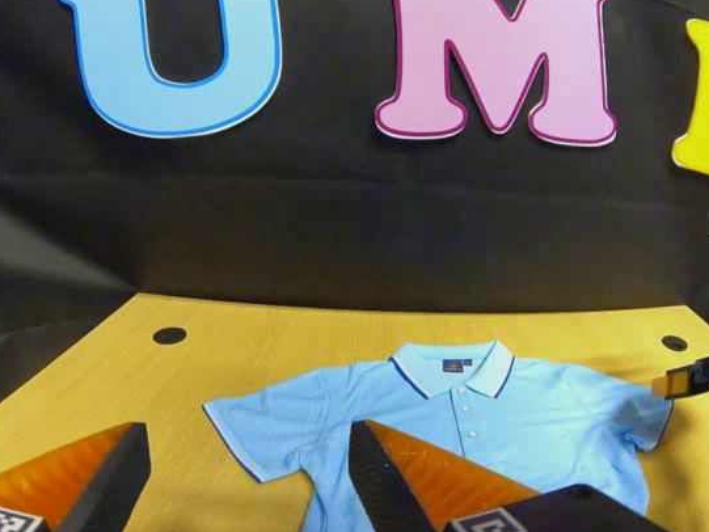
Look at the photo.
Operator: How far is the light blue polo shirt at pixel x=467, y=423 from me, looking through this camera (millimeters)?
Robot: The light blue polo shirt at pixel x=467, y=423 sits about 428 mm away.
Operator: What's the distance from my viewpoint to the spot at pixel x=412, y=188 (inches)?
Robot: That's 21.4 in.
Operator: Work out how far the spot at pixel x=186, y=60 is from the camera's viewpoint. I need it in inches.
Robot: That's 17.5 in.
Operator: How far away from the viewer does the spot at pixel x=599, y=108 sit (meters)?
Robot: It's about 0.466 m away.
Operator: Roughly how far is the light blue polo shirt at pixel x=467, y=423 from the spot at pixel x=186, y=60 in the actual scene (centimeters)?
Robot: About 59.1 cm.
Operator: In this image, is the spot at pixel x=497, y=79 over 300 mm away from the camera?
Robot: Yes
